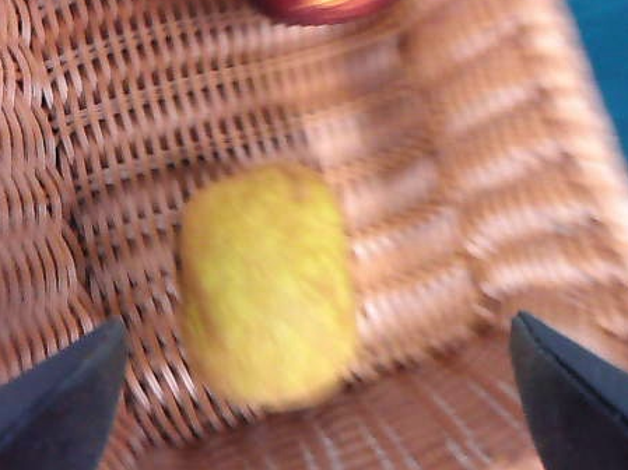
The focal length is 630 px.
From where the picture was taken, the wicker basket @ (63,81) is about 223 mm away.
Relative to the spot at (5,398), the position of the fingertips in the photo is higher.
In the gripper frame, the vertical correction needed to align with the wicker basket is 26 mm up.
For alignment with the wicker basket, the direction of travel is left.
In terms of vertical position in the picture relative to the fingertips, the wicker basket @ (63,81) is further up.
